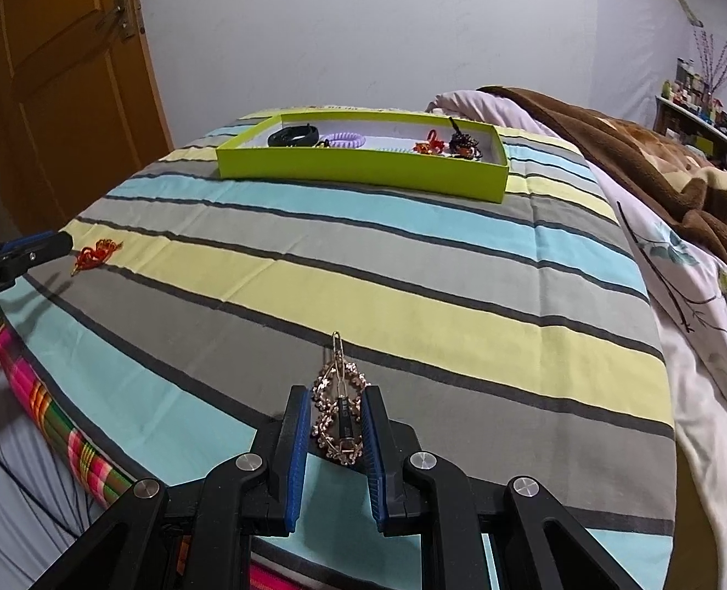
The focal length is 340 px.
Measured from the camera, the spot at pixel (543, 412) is 5.1 inches away.
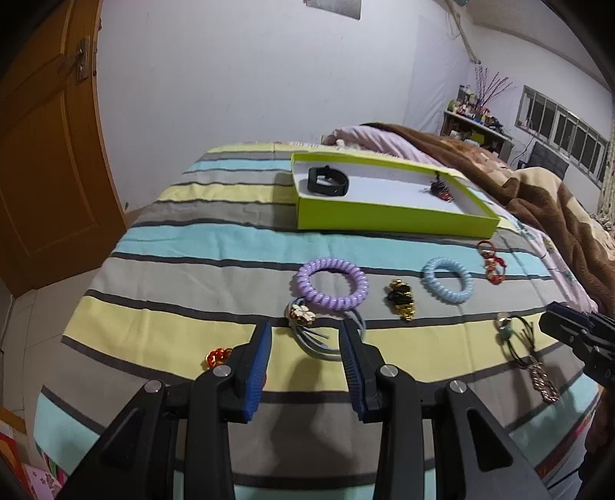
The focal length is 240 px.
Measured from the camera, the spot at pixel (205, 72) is 30.6 inches away.
